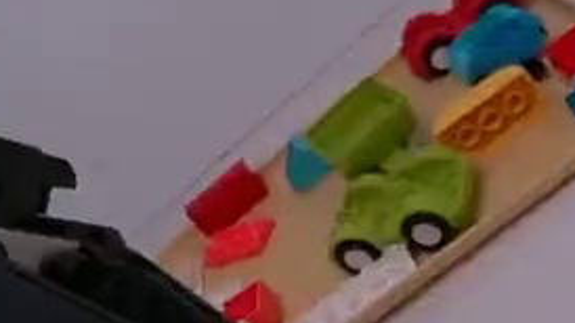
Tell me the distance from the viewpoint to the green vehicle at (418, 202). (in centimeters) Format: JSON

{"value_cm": 45.8}

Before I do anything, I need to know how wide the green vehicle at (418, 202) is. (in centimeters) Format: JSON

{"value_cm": 8.6}

